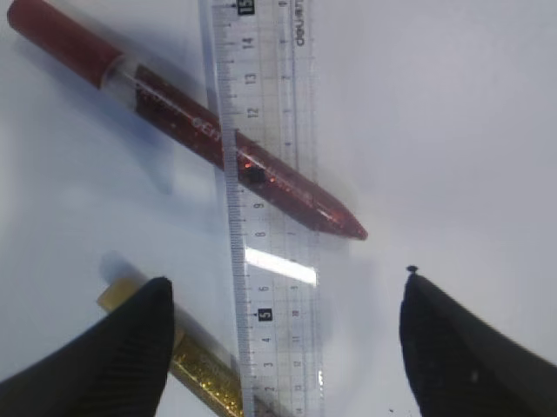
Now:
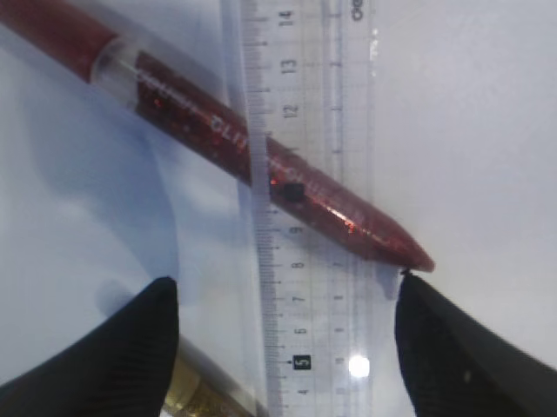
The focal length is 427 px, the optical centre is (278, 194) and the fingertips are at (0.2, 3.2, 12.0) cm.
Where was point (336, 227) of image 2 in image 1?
[290, 203]
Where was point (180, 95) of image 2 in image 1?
[169, 100]
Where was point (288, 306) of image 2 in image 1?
[253, 268]
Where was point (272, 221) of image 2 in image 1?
[240, 199]
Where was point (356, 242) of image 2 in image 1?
[306, 216]
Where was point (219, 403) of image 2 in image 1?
[199, 354]
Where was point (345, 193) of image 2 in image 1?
[297, 176]
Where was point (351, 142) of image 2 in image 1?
[299, 136]
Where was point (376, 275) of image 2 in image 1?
[322, 243]
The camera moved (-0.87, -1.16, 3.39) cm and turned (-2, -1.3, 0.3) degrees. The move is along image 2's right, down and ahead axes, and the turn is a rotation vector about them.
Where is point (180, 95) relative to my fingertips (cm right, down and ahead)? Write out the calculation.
Match in image 1: (169, 100)
Lens distortion: small, but there's too little parallax to triangulate reliably
Estimated depth: about 10.2 cm
Right of the camera = (x - centre x) * depth / focal length = (180 - 278) * 10.2 / 427 = -2.3 cm
Down from the camera = (y - centre y) * depth / focal length = (95 - 194) * 10.2 / 427 = -2.4 cm
Offset = (right, down, depth) - fingertips = (-2.3, -2.4, 10.2) - (0.2, 3.2, 12.0) = (-2.5, -5.6, -1.8) cm
If I closed now, would that point be between the fingertips? no
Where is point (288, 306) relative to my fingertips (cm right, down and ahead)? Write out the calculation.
Match in image 1: (253, 268)
Lens distortion: small
Corrected for the turn = (253, 268) rotated by (2, 1.3, -0.3) degrees = (263, 253)
Disparity in y = 253 - 306 = -53 px
Pixels from centre = 253 - 194 = 59 px
Depth = (focal length * move down - pixels from centre * move ahead) / disparity = (427 * (-1.16) - 59 * 3.39) / (-53) = (-495.32 - 200.01) / (-53) = -695.33 / (-53) = 13.1 cm
Right of the camera = (x - centre x) * depth / focal length = (288 - 278) * 13.1 / 427 = 0.3 cm
Down from the camera = (y - centre y) * depth / focal length = (306 - 194) * 13.1 / 427 = 3.4 cm
Offset = (right, down, depth) - fingertips = (0.3, 3.4, 13.1) - (0.2, 3.2, 12.0) = (0.1, 0.2, 1.1) cm
If I closed now, would that point be between the fingertips? maybe
